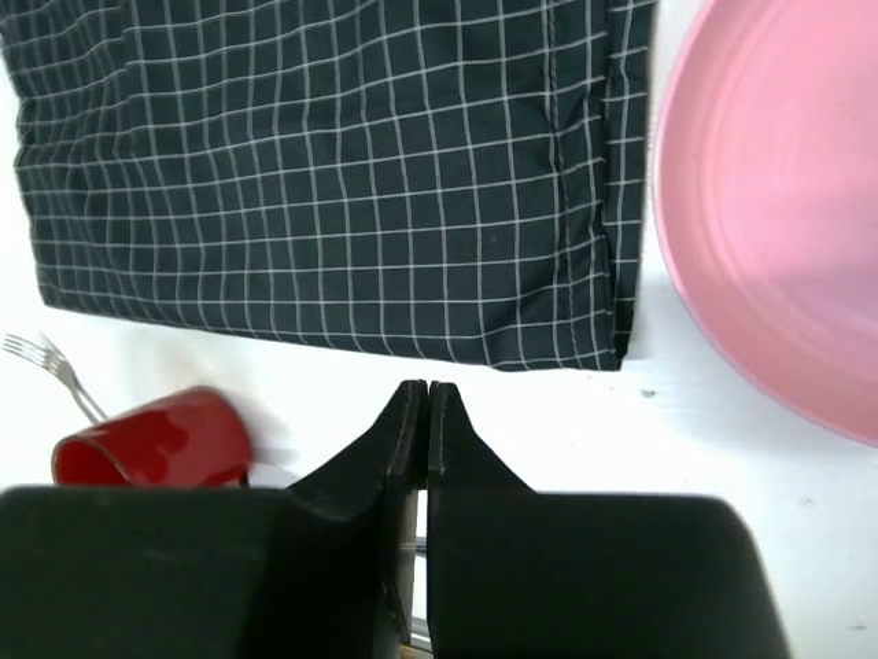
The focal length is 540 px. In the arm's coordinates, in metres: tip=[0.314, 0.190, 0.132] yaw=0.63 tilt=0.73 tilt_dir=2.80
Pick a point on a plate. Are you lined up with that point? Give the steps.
Plate: at (766, 188)
Where the gripper would land if lowered straight down: (546, 308)
Gap right in the image ≈ 0.078 m
Gap up in the image ≈ 0.053 m
Image right, in the arm's axes = (cos(yaw), sin(yaw)) = (cos(0.63), sin(0.63)) = (0.808, 0.589)
Image up, in the arm's axes = (-sin(yaw), cos(yaw)) = (-0.589, 0.808)
Move = gap right · image right + gap up · image up = 0.078 · (0.808, 0.589) + 0.053 · (-0.589, 0.808) = (0.032, 0.089) m
New position = tip + move = (0.314, 0.190) + (0.032, 0.089) = (0.346, 0.279) m
Distance to move = √(0.032² + 0.089²) = 0.095 m
Lined up (within 0.02 m)? 0.095 ≥ 0.02, so no
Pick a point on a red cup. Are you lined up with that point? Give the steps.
Red cup: at (184, 440)
Where the gripper would land if lowered straight down: (546, 308)
Gap right in the image ≈ -0.217 m
Gap up in the image ≈ -0.102 m
Image right, in the arm's axes = (cos(yaw), sin(yaw)) = (cos(0.63), sin(0.63)) = (0.808, 0.589)
Image up, in the arm's axes = (-sin(yaw), cos(yaw)) = (-0.589, 0.808)
Move = gap right · image right + gap up · image up = -0.217 · (0.808, 0.589) + (-0.102) · (-0.589, 0.808) = (-0.115, -0.210) m
New position = tip + move = (0.314, 0.190) + (-0.115, -0.210) = (0.199, -0.020) m
Distance to move = √((-0.115)² + (-0.210)²) = 0.239 m
Lined up (within 0.02 m)? 0.239 ≥ 0.02, so no
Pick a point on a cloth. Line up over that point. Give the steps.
Cloth: at (406, 177)
Where the gripper would land if lowered straight down: (546, 308)
Gap right in the image ≈ -0.070 m
Gap up in the image ≈ 0.055 m
Image right, in the arm's axes = (cos(yaw), sin(yaw)) = (cos(0.63), sin(0.63)) = (0.808, 0.589)
Image up, in the arm's axes = (-sin(yaw), cos(yaw)) = (-0.589, 0.808)
Move = gap right · image right + gap up · image up = -0.070 · (0.808, 0.589) + 0.055 · (-0.589, 0.808) = (-0.089, 0.003) m
New position = tip + move = (0.314, 0.190) + (-0.089, 0.003) = (0.225, 0.193) m
Distance to move = √((-0.089)² + 0.003²) = 0.089 m
Already lined up (within 0.02 m)? 0.089 ≥ 0.02, so no
